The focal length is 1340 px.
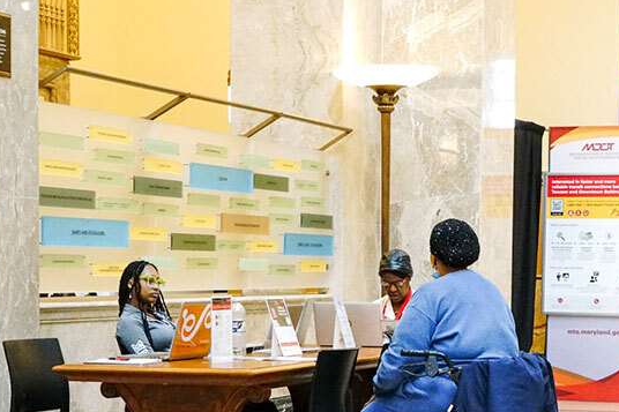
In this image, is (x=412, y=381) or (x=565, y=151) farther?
(x=565, y=151)

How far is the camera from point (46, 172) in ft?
22.1

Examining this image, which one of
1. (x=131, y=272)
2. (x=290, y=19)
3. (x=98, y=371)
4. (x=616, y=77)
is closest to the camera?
(x=98, y=371)

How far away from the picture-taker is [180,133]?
25.7 feet

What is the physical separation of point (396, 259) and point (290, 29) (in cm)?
279

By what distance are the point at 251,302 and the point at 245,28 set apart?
2112 millimetres

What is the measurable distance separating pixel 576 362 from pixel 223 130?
404 centimetres

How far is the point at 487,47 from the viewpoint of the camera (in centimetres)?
985

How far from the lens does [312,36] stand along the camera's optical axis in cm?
941

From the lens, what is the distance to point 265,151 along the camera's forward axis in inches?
344

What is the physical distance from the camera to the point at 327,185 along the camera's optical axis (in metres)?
9.46

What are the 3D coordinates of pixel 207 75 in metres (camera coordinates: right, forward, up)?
(-1.00, 13.28, 1.28)

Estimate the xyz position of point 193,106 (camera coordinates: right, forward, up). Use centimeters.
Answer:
(-109, 1277, 93)

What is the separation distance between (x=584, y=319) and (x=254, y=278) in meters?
3.73

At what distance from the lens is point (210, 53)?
1330 centimetres

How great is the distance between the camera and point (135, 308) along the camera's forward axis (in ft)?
20.6

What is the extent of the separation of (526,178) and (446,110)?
233 centimetres

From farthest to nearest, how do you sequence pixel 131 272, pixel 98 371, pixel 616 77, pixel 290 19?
pixel 616 77
pixel 290 19
pixel 131 272
pixel 98 371

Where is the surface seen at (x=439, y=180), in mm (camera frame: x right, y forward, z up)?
(951, 9843, 186)

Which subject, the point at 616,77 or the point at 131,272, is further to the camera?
the point at 616,77

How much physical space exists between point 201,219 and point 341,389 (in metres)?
2.66

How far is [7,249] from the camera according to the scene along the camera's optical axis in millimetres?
6273

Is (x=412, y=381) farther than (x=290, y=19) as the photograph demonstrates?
No
